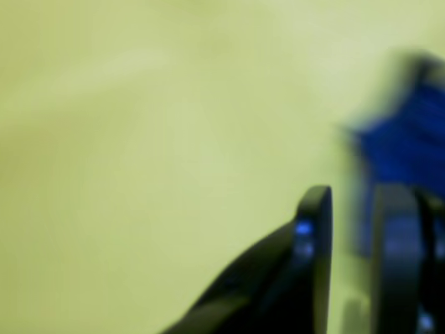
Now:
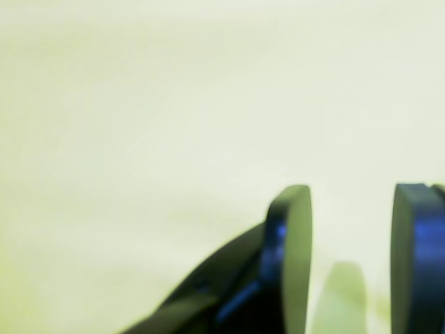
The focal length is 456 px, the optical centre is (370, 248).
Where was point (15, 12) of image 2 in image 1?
out of view
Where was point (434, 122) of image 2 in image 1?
[177, 192]
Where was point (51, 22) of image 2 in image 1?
out of view
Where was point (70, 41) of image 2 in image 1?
out of view
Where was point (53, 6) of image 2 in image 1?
out of view
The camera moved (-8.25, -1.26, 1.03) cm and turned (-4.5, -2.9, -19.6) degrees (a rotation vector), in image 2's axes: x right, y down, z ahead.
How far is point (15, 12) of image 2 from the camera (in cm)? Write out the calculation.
Match in image 1: out of view, so can't triangulate
Depth: about 17.0 cm
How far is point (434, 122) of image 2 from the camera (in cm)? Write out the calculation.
Match in image 1: (177, 192)
Lens distortion: small
Without the rotation = (177, 192) rotated by (4.5, 2.9, 19.6) degrees = (236, 99)
Disparity in x = 236 - 434 = -198 px
Pixels from centre = 236 - 370 = -134 px
Depth = (focal length * move right - pixels from centre * move ahead) / disparity = (456 * (-8.25) - (-134) * 1.03) / (-198) = (-3762 - (-138.02)) / (-198) = -3623.98 / (-198) = 18.3 cm
